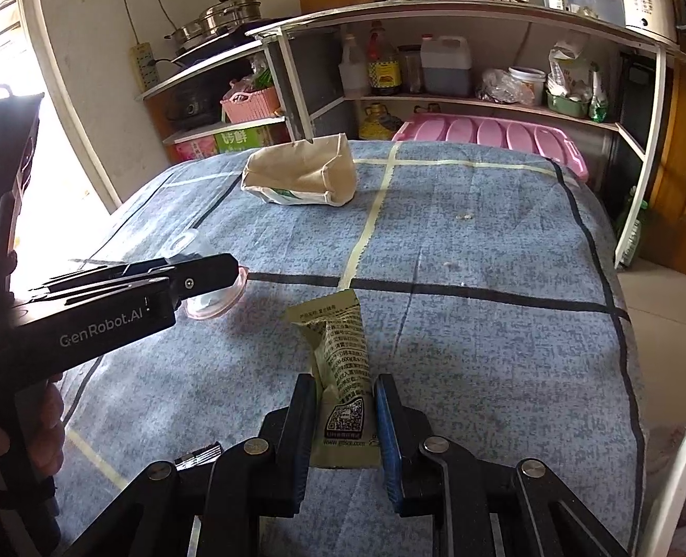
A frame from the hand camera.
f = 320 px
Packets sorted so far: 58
Camera-to-surface at (x=314, y=163) range?
Estimated at 0.253 m.
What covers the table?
A blue-grey cloth with dark and pale stripes
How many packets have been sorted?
58 packets
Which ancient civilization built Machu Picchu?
The Inca
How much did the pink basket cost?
The photo can't show what the pink basket cost.
Tell me the distance from the camera to the green snack wrapper seen at (x=339, y=356).
Roughly 0.121 m from the viewpoint.
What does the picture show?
Black gripper jaws hold a green snack packet over a cloth-covered table, with a beige paper bag further back and shelves of bottles and containers behind.
